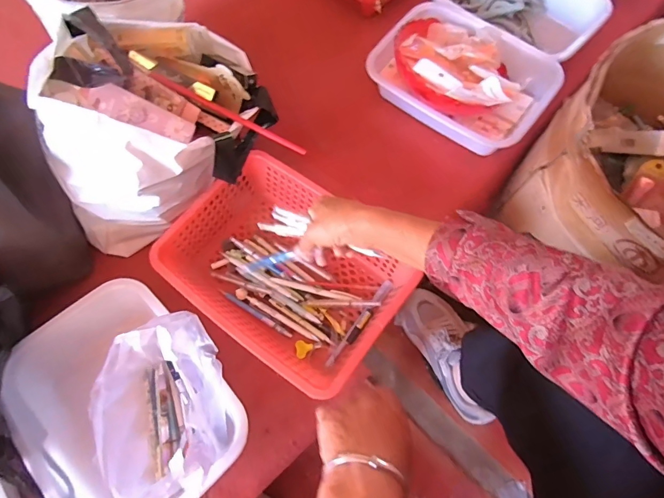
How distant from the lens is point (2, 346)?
0.512m

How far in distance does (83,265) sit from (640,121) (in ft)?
3.247

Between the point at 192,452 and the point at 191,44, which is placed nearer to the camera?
the point at 192,452

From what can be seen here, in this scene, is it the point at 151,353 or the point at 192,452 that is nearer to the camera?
the point at 192,452

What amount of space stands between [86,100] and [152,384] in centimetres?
37.7

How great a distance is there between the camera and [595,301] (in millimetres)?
271

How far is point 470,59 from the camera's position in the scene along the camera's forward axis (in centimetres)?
67.9

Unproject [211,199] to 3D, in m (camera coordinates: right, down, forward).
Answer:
(-0.180, -0.074, 0.626)

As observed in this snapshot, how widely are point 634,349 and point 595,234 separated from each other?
39.4 centimetres

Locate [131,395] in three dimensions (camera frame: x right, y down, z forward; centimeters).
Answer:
(-26.3, 19.2, 54.6)

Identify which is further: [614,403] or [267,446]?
[267,446]

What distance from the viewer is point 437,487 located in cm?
67.1

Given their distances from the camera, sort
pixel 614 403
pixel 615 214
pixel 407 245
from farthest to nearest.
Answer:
pixel 615 214 > pixel 407 245 > pixel 614 403

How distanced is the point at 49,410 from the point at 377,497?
0.483 metres

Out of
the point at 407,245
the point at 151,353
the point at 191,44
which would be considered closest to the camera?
the point at 407,245

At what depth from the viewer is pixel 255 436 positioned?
0.574 m

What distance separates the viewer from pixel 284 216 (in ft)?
1.575

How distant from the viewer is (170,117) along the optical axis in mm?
520

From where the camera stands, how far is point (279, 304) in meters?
0.613

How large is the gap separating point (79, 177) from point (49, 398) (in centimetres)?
29.8

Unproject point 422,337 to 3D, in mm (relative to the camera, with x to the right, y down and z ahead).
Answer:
(160, 158, 739)

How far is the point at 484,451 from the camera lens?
696 mm

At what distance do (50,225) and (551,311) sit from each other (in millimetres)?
626
